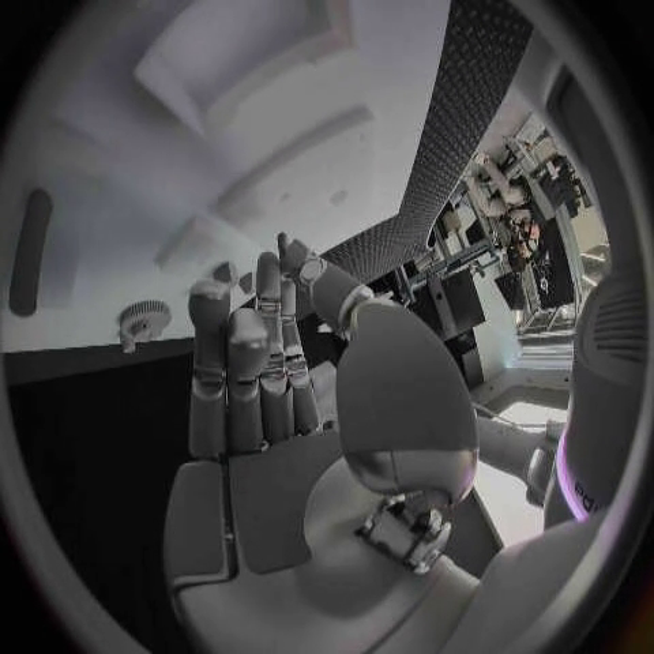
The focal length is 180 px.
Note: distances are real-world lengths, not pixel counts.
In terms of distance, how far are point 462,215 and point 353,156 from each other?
9.954ft

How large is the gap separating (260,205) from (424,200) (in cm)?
24.2

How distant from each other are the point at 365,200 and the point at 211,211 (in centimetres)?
14.8

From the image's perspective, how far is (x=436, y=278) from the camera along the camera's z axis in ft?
3.278

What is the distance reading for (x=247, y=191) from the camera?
0.325ft

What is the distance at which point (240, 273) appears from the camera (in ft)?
0.602

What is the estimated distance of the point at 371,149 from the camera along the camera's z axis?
109 mm

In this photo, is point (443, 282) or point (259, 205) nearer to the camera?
point (259, 205)

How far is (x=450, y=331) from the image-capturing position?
99.3cm

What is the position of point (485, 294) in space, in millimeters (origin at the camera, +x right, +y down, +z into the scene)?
(2587, -397, 2197)

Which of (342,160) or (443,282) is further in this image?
(443,282)

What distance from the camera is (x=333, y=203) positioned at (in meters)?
0.155

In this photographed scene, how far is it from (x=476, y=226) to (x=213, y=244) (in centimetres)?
154.0

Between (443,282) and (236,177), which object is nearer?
(236,177)

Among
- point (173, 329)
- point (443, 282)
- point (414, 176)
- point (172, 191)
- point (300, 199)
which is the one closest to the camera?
point (172, 191)

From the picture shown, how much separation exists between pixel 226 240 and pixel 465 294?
128.7 cm

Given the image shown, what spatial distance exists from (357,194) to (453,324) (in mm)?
1145

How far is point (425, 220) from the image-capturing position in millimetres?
295

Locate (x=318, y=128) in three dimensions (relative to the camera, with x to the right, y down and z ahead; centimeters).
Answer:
(-0.2, -9.4, 8.4)

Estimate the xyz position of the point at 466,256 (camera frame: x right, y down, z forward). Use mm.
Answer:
(888, -342, 888)

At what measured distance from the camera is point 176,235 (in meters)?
0.100

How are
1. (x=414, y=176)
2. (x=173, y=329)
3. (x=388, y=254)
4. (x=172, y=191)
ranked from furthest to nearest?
(x=388, y=254)
(x=173, y=329)
(x=414, y=176)
(x=172, y=191)

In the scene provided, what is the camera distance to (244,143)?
0.075 metres
